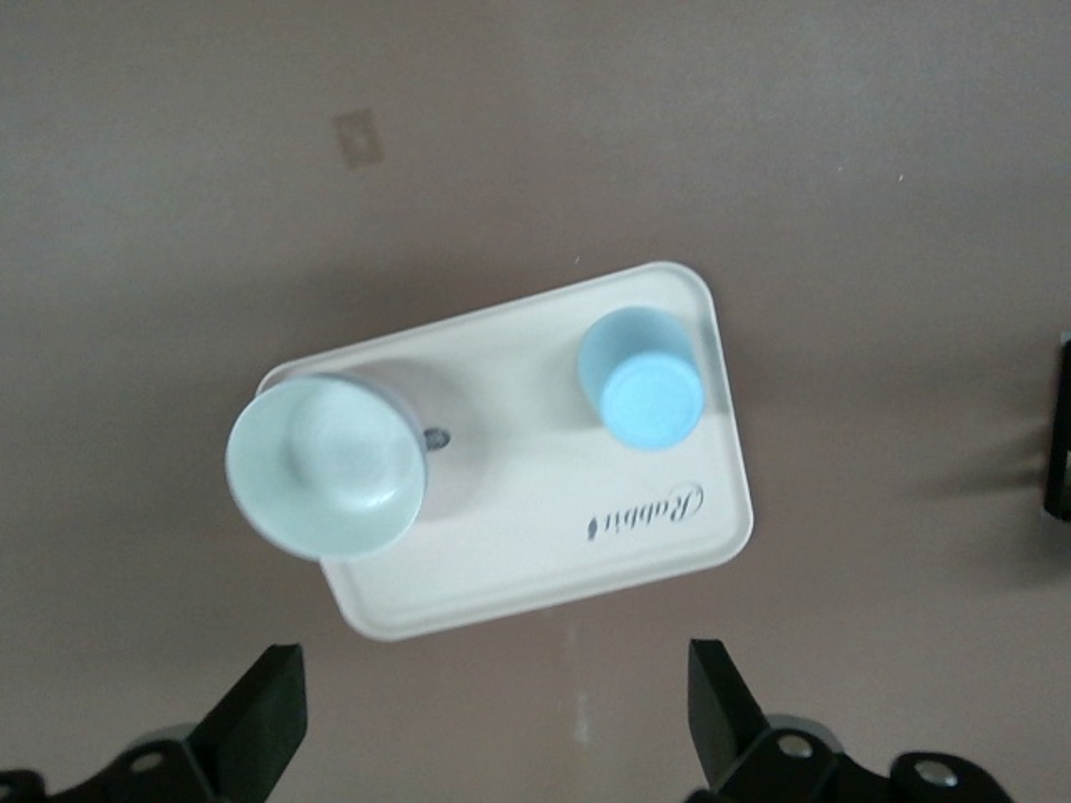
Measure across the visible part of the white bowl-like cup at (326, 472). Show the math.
Actual size ~ 11.6 cm
Edge pixels: (326, 377), (326, 557)
Apparent size = 557 - 377 = 180 px
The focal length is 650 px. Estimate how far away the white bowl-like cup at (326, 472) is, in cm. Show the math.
Depth = focal length * actual size / apparent size = 650 * 11.6 / 180 = 41.9 cm
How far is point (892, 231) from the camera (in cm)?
40.3
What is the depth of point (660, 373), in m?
0.343
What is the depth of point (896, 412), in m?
0.440
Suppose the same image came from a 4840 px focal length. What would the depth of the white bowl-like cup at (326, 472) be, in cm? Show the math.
Depth = focal length * actual size / apparent size = 4840 * 11.6 / 180 = 311.9 cm
